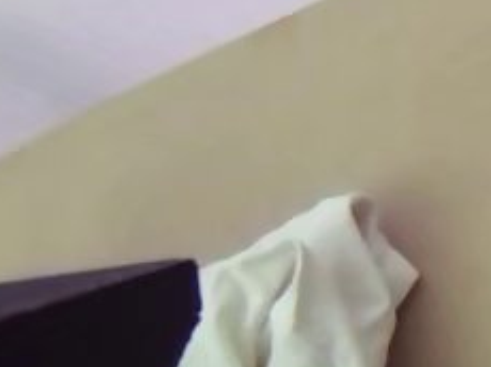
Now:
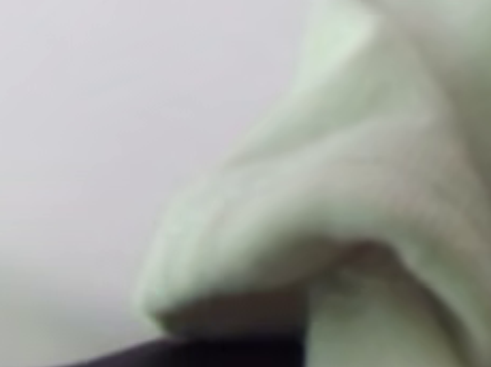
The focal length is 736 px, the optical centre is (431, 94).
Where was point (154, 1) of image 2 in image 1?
out of view
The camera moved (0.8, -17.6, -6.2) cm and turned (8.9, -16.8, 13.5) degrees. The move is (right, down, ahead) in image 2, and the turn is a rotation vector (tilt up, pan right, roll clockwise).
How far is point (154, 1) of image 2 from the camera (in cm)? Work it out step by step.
Same point in image 1: out of view, so can't triangulate
Estimated depth ~ 47.6 cm
